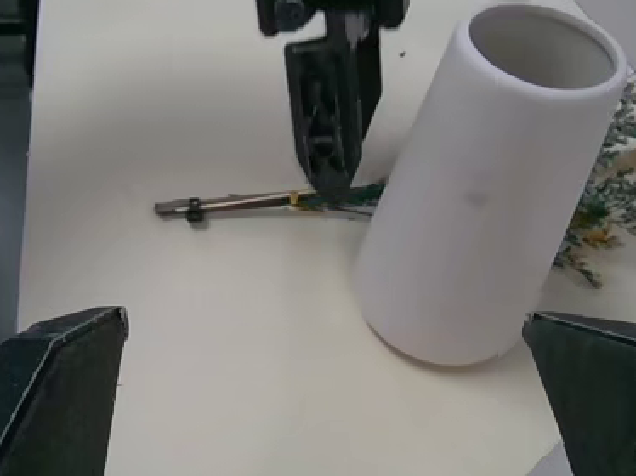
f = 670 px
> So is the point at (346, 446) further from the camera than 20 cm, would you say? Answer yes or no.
Yes
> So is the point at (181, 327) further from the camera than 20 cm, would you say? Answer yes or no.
Yes
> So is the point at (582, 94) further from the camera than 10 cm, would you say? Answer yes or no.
Yes
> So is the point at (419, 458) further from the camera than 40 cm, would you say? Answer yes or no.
No
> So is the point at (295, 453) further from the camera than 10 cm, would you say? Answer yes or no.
Yes
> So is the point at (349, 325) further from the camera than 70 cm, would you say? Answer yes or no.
No
